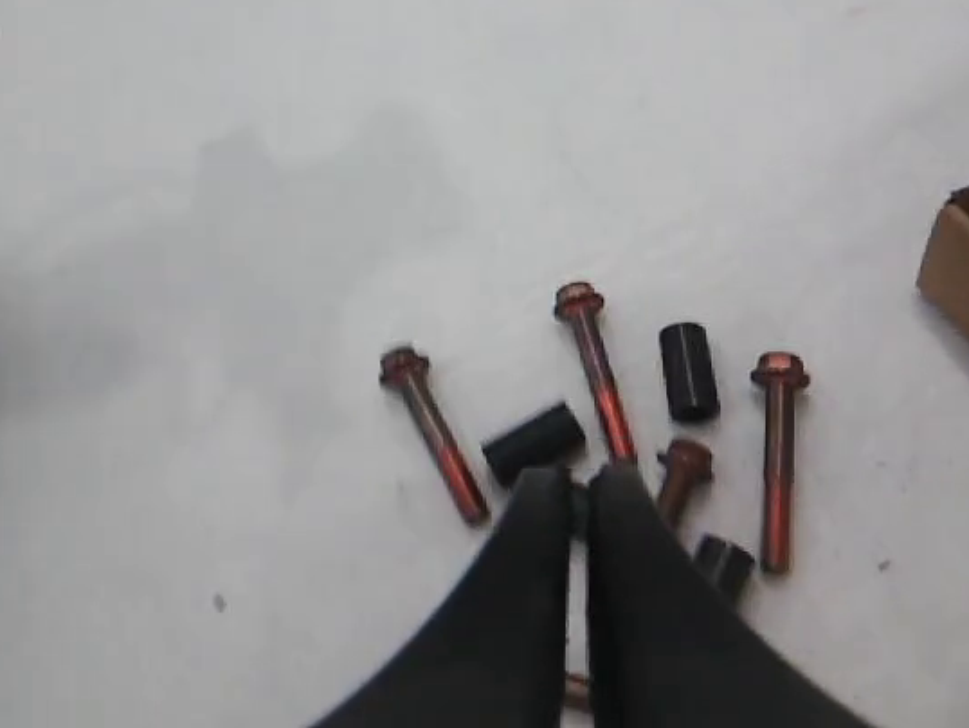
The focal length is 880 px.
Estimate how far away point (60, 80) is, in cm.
51.3
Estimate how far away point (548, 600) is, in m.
0.078
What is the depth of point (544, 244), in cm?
37.5
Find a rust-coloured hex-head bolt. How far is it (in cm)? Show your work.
Pixel: (404, 368)
Endpoints: (395, 348), (466, 523)
Size in pixels = sqrt((466 - 395)^2 + (523 - 348)^2) = 189 px
Physical size: about 7.2 cm
Depth = focal length * physical size / size in pixels = 880 * 7.2 / 189 = 33.5 cm
